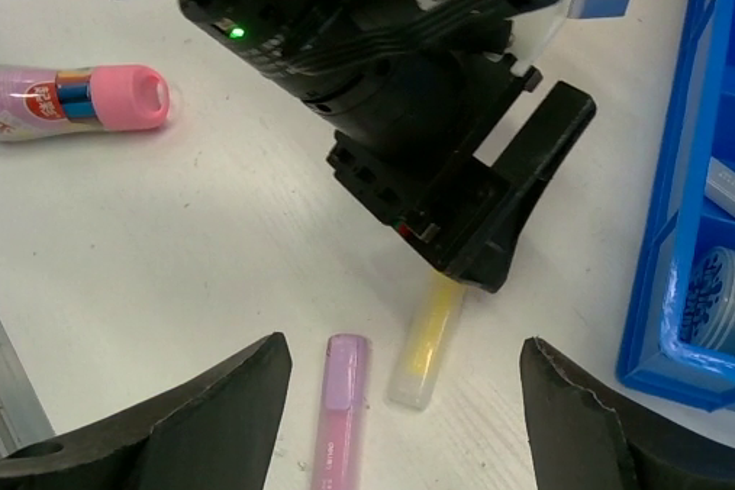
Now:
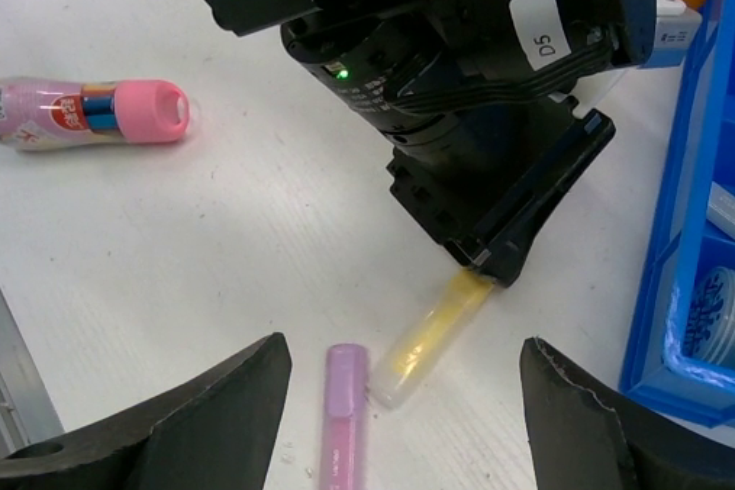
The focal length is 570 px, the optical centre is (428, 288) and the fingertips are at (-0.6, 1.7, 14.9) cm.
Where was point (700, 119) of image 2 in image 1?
[698, 94]
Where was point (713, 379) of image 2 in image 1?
[712, 365]
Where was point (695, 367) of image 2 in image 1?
[692, 353]
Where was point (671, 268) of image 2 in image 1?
[669, 249]
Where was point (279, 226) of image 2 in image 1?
[265, 214]
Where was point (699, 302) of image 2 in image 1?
[697, 283]
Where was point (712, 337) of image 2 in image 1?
[711, 320]
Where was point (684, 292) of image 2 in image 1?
[682, 273]
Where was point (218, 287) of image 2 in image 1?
[204, 279]
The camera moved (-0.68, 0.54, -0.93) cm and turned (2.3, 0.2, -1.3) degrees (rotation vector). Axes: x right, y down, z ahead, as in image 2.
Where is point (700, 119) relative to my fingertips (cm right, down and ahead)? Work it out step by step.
In image 1: (698, 94)
Lens distortion: small
With the camera's turn undone = (698, 94) rotated by (-2.3, -0.2, 1.3) degrees = (696, 126)
Disparity in y = 126 - 119 = 7 px, too small to triangulate
Depth by eye ≈ 31.5 cm
Right of the camera ≈ 15.3 cm
Down from the camera ≈ -9.4 cm
From the fingertips = (right, down, depth) - fingertips = (15.3, -9.4, 31.5) - (-0.6, 1.7, 14.9) = (15.9, -11.1, 16.6) cm
Would closing now pinch that exact spot? no
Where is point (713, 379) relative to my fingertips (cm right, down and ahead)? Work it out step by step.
In image 1: (712, 365)
Lens distortion: small
With the camera's turn undone = (712, 365) rotated by (-2.3, -0.2, 1.3) degrees = (709, 395)
Disparity in y = 395 - 379 = 16 px
Pixels from centre = 395 - 288 = 107 px
Depth = (focal length · move down - pixels from centre · move ahead) / disparity = (570 · 0.54 - 107 · (-0.93)) / 16 = (307.8 - (-99.51)) / 16 = 407.31 / 16 = 25.5 cm
Right of the camera ≈ 12.9 cm
Down from the camera ≈ 4.1 cm
From the fingertips = (right, down, depth) - fingertips = (12.9, 4.1, 25.5) - (-0.6, 1.7, 14.9) = (13.5, 2.4, 10.6) cm
Would closing now pinch that exact spot? no
